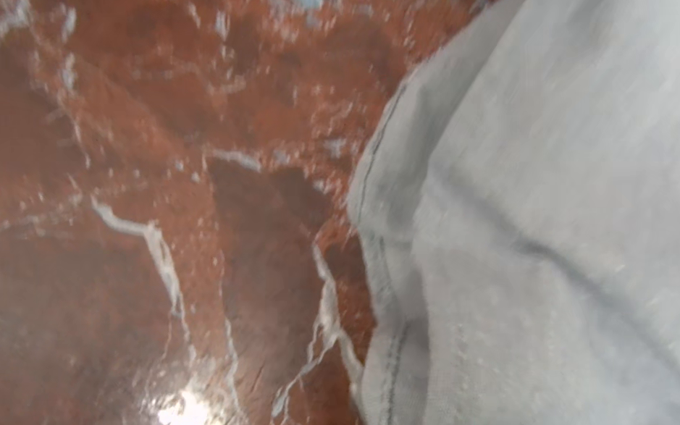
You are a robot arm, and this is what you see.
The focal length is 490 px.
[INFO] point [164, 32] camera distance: 15 centimeters
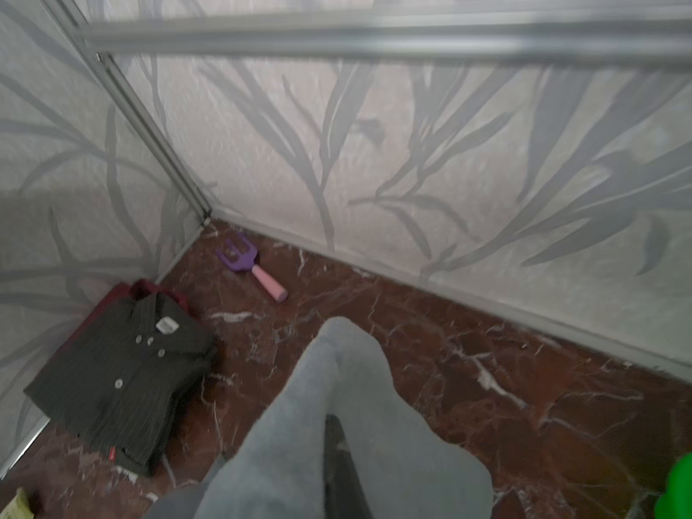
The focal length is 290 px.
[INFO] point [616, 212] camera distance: 35 centimeters
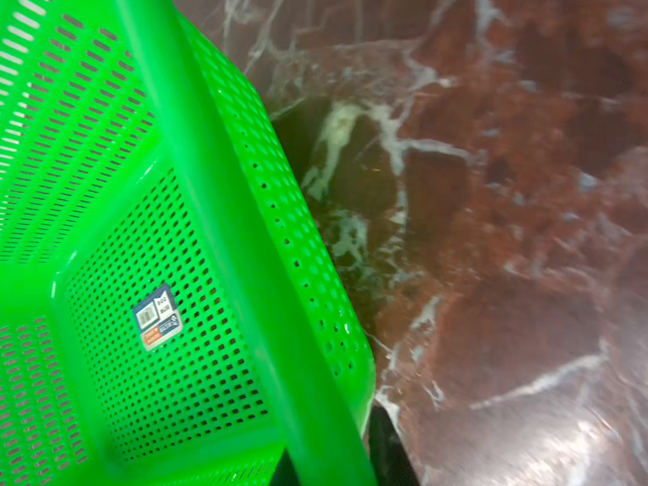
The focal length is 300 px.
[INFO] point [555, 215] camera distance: 12 centimeters
